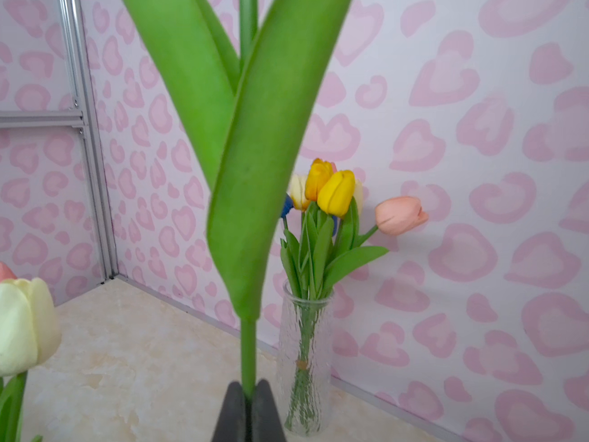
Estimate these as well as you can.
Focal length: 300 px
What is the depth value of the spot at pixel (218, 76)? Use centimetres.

About 6.8 cm.

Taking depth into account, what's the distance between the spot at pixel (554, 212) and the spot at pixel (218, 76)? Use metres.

About 0.426 m.

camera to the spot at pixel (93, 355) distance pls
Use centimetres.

About 50.6 cm.

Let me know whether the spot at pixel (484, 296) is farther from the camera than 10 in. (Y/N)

Y.

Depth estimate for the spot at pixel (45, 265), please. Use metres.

About 0.653 m.

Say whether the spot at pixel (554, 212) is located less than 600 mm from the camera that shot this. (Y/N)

Y.

